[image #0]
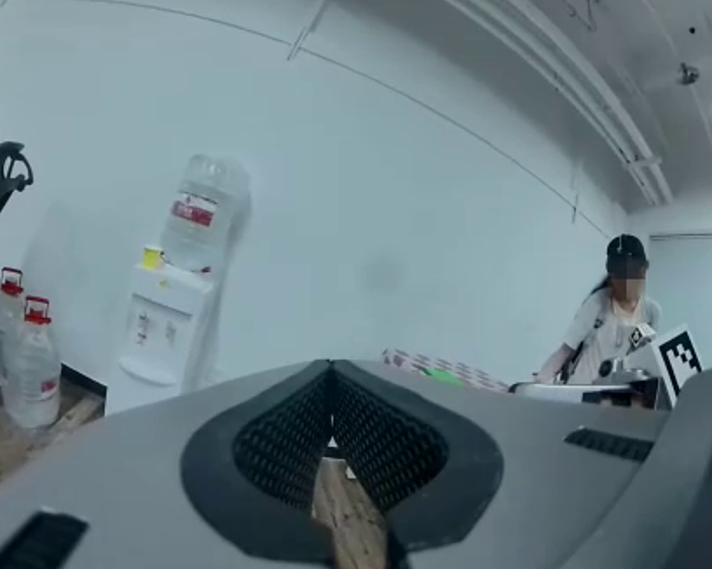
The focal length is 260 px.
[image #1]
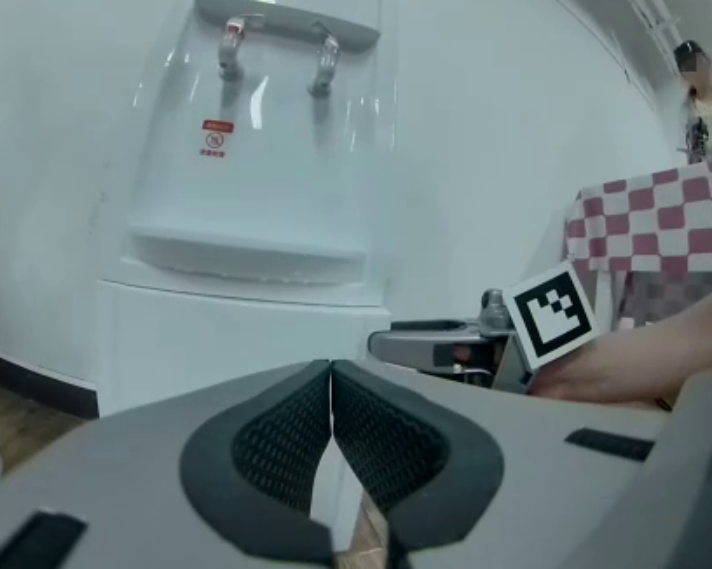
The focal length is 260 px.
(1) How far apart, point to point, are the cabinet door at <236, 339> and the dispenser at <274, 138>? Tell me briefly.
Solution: Best guess: 0.22 metres.
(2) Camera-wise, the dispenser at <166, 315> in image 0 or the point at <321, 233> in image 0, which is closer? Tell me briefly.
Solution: Should be the dispenser at <166, 315> in image 0.
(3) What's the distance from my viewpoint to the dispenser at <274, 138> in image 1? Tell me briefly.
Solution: Looks like 0.25 metres.
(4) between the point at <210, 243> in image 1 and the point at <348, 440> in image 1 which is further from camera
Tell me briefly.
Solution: The point at <210, 243> in image 1, by depth.
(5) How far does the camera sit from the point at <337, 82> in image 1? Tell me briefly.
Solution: Depth: 0.26 metres.
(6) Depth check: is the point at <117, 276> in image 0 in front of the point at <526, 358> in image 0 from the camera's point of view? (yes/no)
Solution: yes
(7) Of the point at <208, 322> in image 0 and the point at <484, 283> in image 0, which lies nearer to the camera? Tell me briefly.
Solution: The point at <208, 322> in image 0, I think.
